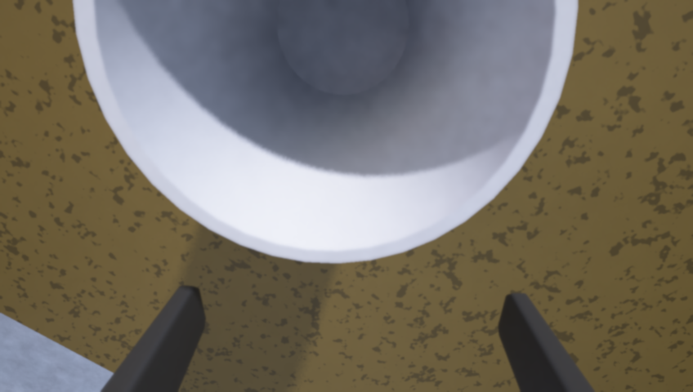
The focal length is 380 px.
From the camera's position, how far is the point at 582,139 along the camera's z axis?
155 mm

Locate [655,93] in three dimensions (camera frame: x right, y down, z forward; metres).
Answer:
(0.118, -0.039, 0.146)

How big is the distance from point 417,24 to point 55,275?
0.682 ft

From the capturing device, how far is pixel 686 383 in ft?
0.719

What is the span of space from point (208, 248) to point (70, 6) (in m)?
0.110

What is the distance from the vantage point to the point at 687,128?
0.152 meters

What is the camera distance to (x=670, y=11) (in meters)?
0.134

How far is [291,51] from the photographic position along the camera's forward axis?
0.139 m

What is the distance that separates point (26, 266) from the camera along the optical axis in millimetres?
193

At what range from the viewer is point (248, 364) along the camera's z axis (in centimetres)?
22.1

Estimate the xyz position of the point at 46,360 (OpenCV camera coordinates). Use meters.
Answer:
(-1.186, 0.652, 1.523)

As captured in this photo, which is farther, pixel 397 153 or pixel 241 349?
pixel 241 349

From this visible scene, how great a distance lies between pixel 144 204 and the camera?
0.573 ft

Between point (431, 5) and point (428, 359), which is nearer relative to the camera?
point (431, 5)

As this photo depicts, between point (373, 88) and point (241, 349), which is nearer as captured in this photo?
point (373, 88)

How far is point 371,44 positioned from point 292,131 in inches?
1.98

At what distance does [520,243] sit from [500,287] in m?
0.027
